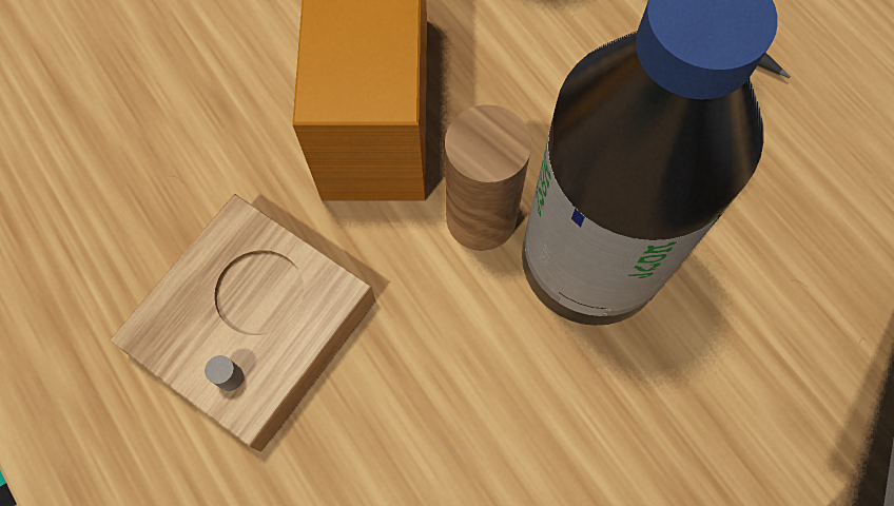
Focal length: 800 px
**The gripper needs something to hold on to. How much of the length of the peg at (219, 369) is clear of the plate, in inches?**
0.6 inches

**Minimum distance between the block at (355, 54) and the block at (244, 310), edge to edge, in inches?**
0.9 inches

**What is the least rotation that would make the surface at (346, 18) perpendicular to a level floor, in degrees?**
90°

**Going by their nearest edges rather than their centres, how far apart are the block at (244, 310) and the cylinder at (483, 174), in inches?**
1.7 inches

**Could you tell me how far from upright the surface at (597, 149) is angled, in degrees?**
27°

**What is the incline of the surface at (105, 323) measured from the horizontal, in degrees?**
0°

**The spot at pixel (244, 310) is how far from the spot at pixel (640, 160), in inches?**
7.0 inches

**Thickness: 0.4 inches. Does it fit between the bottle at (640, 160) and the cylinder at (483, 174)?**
no

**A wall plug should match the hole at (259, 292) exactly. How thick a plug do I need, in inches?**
1.4 inches

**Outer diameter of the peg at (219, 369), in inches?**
0.4 inches

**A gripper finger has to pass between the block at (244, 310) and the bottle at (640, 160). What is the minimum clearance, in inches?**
2.5 inches

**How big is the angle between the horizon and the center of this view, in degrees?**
70°

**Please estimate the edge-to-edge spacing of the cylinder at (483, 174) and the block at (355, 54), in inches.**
0.4 inches

